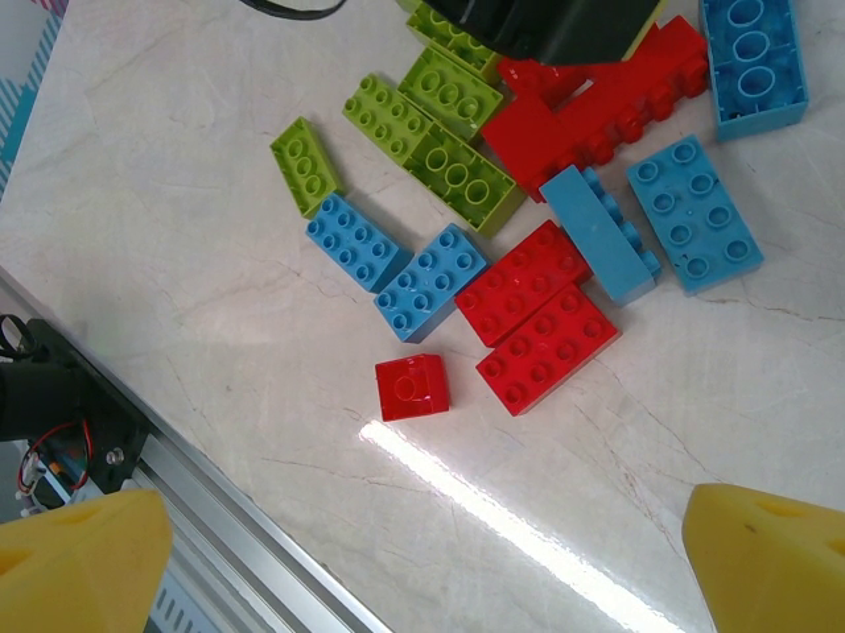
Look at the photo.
### If this photo were rotated 180 degrees, would the blue lego seen at 761,95 end up right of centre?
No

### If I poke the left side of the blue brick seen at 417,300, as seen in the image, does it move closer to the blue lego seen at 761,95?
Yes

